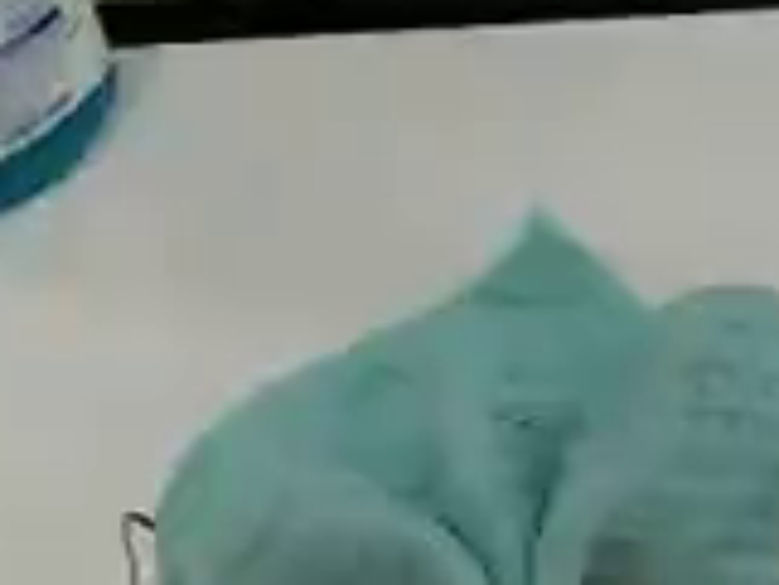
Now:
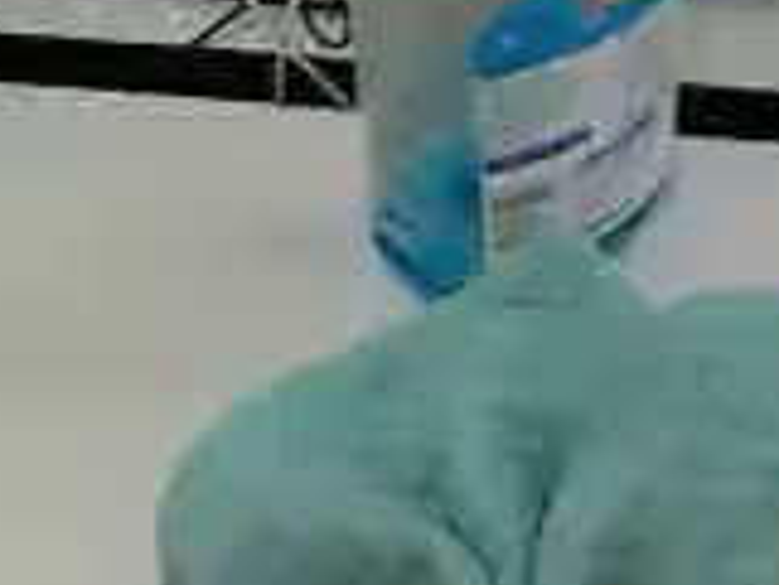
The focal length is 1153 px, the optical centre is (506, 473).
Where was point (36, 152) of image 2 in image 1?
out of view
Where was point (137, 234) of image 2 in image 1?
out of view
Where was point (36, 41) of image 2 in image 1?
out of view
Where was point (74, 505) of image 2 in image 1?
out of view
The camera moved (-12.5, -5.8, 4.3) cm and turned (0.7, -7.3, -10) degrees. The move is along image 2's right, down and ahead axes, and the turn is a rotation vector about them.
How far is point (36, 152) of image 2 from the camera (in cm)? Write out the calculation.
In image 1: out of view, so can't triangulate
Depth ≈ 44.6 cm
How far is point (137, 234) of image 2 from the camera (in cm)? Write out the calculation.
In image 1: out of view, so can't triangulate
Depth ≈ 41.8 cm
